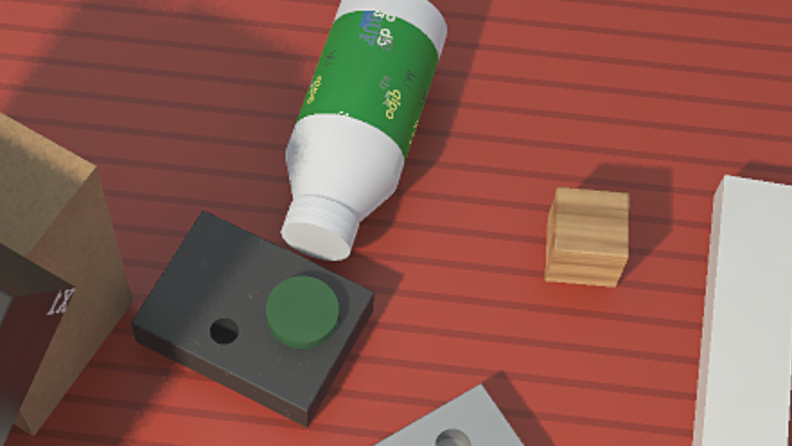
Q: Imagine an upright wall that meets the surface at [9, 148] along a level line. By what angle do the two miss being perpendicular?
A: 0°
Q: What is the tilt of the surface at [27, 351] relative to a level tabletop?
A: 90°
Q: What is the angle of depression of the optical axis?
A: 62°
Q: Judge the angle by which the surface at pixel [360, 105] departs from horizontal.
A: 6°
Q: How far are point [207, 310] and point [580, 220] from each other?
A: 15.9 cm
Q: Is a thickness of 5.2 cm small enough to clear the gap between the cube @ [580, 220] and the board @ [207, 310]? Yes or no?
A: yes
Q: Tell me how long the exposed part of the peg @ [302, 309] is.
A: 0.6 cm
